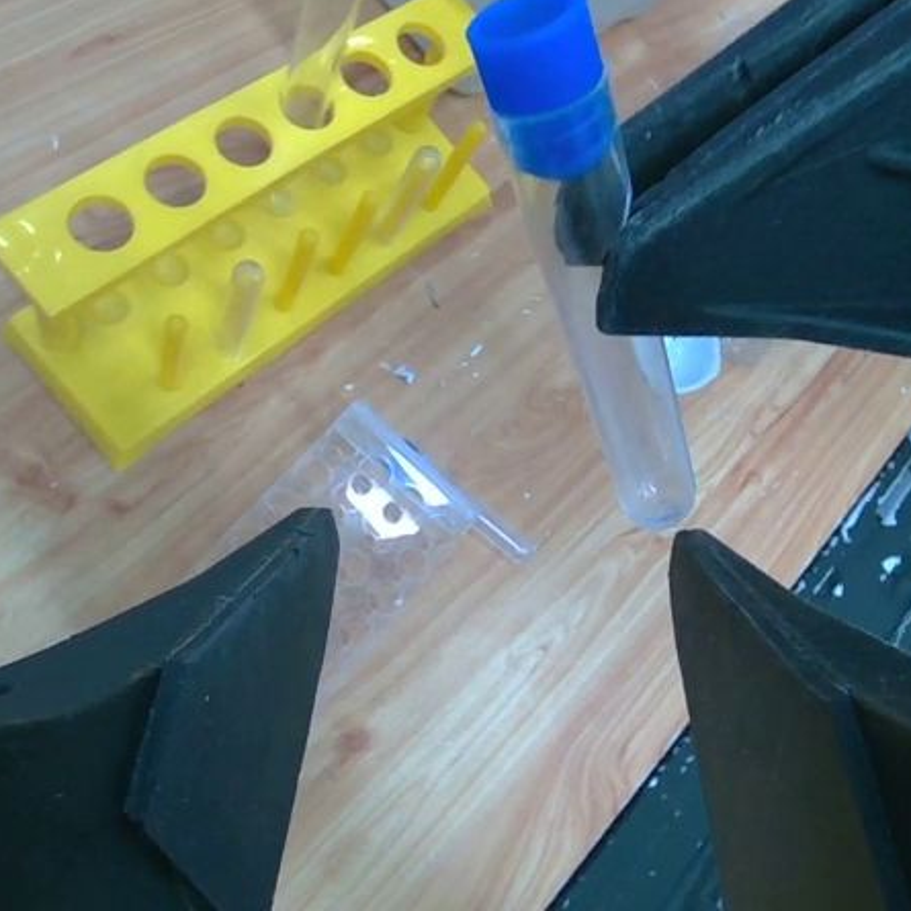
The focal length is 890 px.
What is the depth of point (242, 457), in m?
0.397
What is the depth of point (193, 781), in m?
0.084
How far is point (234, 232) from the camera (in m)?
0.408
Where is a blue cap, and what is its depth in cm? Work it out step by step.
Position in the image: (533, 29)
Opposite edges: (488, 100), (604, 66)
Size in pixels = sqrt((604 - 488)^2 + (100 - 66)^2) = 121 px
Real size: about 1.2 cm
Depth = focal length * real size / size in pixels = 890 * 1.2 / 121 = 8.8 cm
